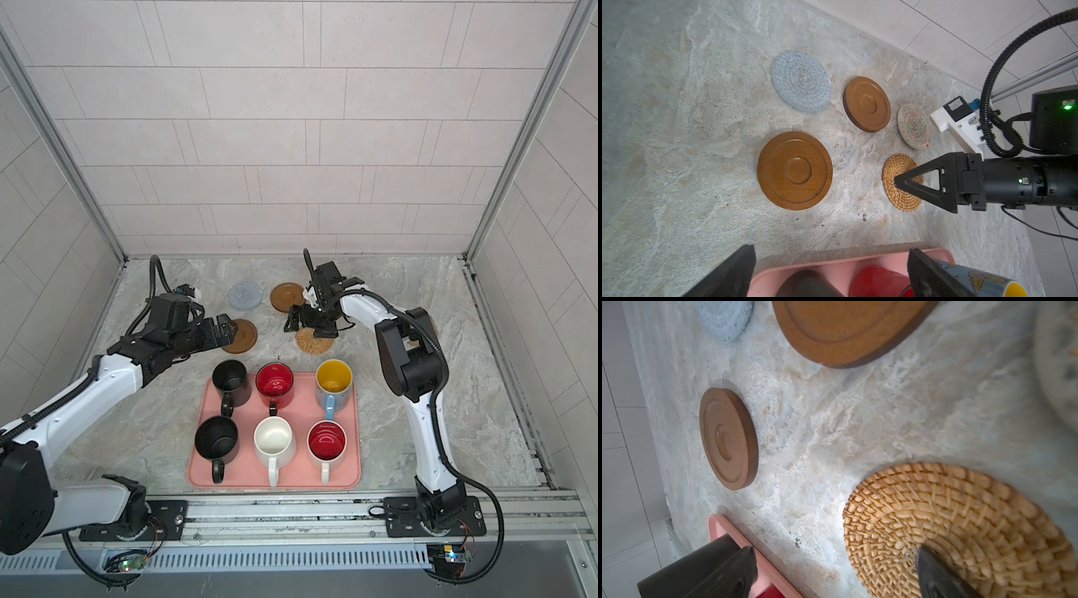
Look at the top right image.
Left/right offset of the whitish woven coaster at (913, 125) with respect to the end effector? Report lengths in inches.

For the fingers to line up with the whitish woven coaster at (913, 125), the hand should shift 7.6 in right.

I need the approach-axis distance from the fingertips to the whitish woven coaster at (913, 125). Report lengths in inches.

For the fingertips to be even with the whitish woven coaster at (913, 125), the arm must advance 12.2 in.

